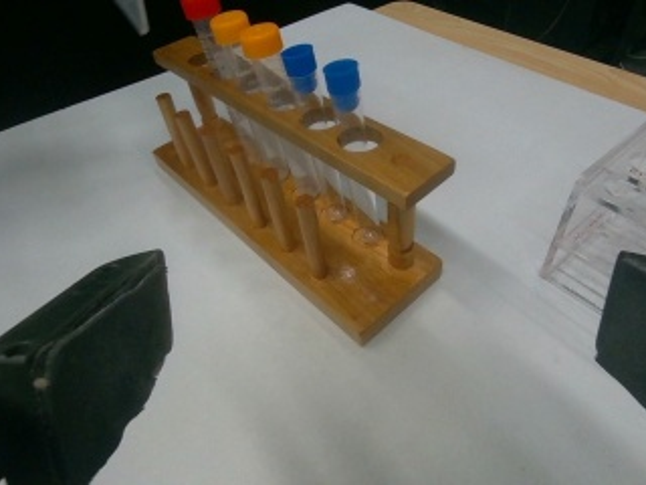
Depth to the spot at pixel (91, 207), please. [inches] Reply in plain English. From the viewpoint of this photo, the spot at pixel (91, 207) is 13.6in away.
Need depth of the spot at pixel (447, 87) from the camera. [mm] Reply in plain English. Measured from the camera, the spot at pixel (447, 87) is 409mm away.
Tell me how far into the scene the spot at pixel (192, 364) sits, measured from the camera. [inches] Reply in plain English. The spot at pixel (192, 364) sits 9.4in from the camera.
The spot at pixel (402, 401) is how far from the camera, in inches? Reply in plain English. From the lens, the spot at pixel (402, 401) is about 8.4in away.
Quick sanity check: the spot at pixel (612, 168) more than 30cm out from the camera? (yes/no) No
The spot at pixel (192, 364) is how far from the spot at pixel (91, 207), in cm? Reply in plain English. Going straight from the spot at pixel (91, 207) to the spot at pixel (192, 364) covers 17.7cm.
